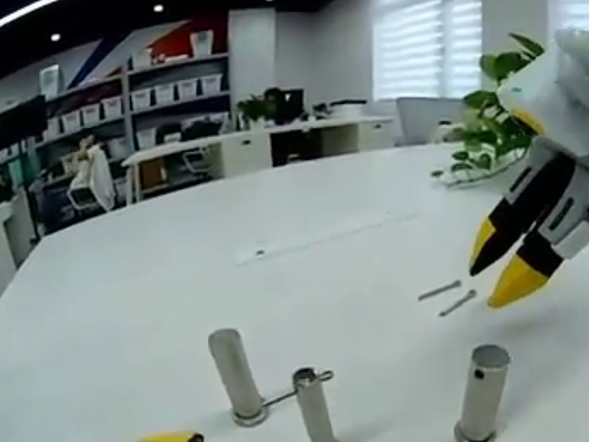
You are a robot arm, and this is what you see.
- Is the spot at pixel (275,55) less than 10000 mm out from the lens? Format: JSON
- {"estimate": true}
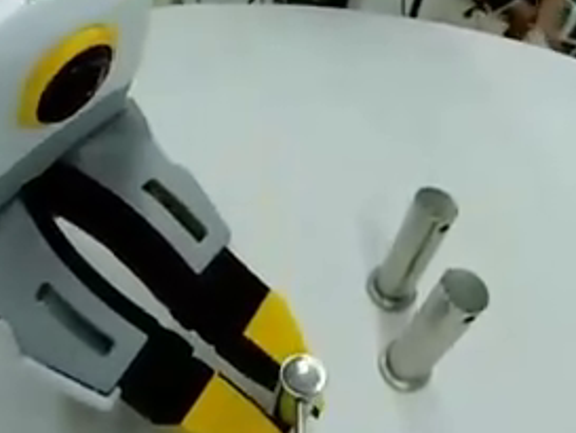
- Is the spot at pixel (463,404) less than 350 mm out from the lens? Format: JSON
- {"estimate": true}
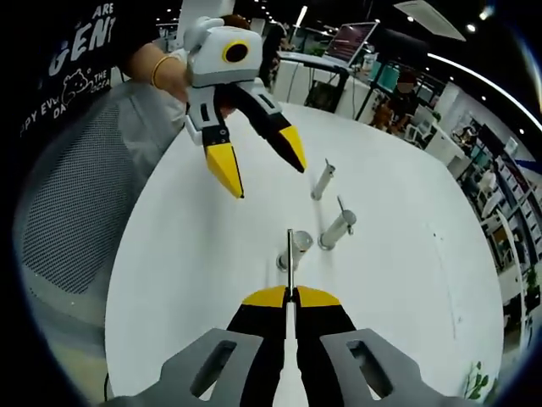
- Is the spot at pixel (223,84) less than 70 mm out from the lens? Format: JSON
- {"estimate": false}
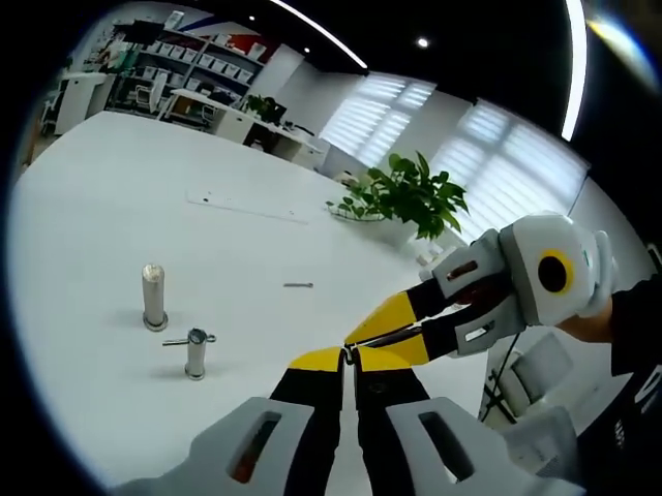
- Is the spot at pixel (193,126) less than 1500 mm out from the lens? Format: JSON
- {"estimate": false}
